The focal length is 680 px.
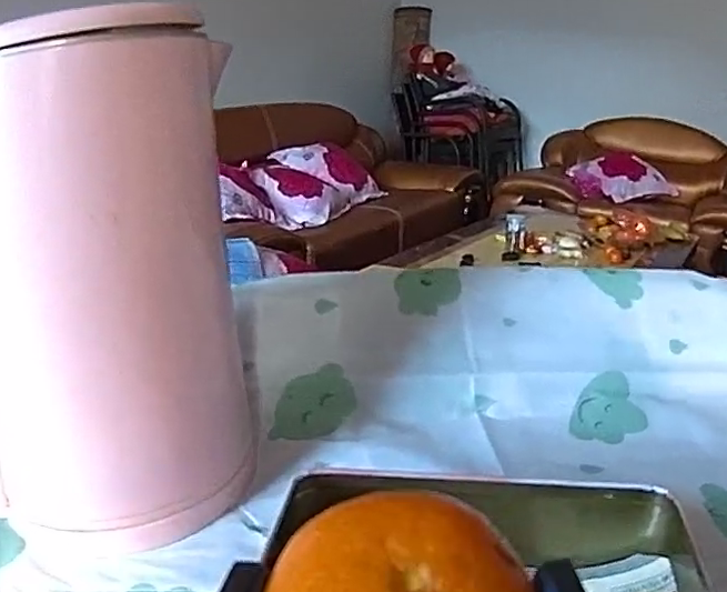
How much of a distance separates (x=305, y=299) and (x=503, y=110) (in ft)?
13.353

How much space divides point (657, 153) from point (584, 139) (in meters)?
0.457

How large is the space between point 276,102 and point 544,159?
1.624m

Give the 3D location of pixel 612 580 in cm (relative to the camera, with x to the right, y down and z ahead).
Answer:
(10.0, 11.2, 24.2)

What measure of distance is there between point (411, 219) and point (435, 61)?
173.7cm

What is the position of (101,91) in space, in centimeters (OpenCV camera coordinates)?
(-9.7, -7.8, 23.2)

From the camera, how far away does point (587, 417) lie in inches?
15.09

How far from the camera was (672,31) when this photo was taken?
3.793 meters

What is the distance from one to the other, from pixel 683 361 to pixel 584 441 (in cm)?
11.4

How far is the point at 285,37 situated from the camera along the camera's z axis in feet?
11.949

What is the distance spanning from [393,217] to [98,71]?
108.97 inches

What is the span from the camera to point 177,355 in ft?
0.911

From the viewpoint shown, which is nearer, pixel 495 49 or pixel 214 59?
pixel 214 59

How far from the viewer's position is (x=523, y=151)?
4.479 metres

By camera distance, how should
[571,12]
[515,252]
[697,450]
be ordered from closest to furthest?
[697,450], [515,252], [571,12]

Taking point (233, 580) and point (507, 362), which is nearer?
point (233, 580)

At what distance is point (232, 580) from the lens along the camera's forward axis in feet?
0.331

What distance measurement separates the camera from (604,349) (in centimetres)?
42.1

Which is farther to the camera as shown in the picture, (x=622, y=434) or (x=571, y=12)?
(x=571, y=12)

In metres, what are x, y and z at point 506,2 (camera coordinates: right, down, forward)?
(0.932, -2.032, 4.271)

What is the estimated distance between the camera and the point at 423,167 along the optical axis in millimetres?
3758

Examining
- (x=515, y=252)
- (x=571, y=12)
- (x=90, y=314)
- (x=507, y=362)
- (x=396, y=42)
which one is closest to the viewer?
(x=90, y=314)

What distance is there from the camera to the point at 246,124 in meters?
3.114
